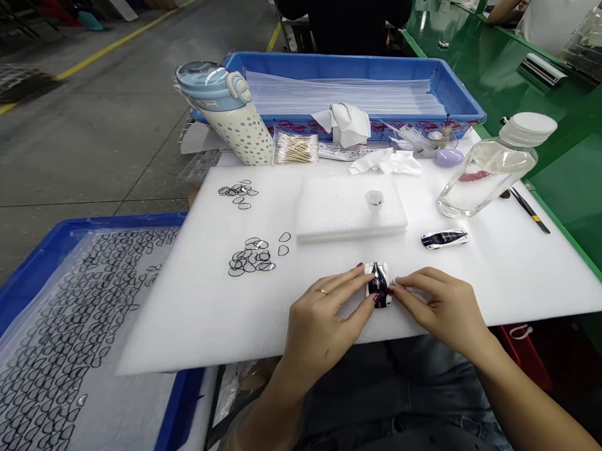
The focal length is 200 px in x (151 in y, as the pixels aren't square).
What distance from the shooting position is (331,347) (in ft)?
0.60

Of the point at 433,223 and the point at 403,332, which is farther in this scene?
the point at 433,223

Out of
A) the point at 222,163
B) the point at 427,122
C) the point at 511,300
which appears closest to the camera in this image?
the point at 511,300

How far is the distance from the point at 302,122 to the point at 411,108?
0.31 m

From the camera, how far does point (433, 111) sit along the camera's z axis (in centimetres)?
42.9

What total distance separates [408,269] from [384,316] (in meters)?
0.08

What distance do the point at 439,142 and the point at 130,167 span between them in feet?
6.57

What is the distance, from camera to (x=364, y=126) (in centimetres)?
34.8

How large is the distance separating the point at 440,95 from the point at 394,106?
0.15 metres

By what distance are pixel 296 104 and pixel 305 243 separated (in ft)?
1.70

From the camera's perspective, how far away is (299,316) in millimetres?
198

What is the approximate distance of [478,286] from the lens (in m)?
0.19

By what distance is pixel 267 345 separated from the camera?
0.808ft

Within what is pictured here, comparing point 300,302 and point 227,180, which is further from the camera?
point 227,180

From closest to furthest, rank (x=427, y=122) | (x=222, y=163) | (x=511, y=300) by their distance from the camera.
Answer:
(x=511, y=300) → (x=427, y=122) → (x=222, y=163)

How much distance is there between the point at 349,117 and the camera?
341 millimetres

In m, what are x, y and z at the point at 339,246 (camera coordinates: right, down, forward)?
(0.054, 0.040, 0.287)

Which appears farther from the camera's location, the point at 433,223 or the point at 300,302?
the point at 433,223

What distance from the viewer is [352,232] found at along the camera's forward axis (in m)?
0.26

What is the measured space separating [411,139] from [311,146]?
7.61 inches

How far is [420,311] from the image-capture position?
0.583 ft

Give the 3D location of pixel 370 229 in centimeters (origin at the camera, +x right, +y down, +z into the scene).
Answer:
(9.0, 0.7, 25.3)

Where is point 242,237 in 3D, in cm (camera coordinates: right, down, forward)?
(-7.6, 2.3, 33.6)
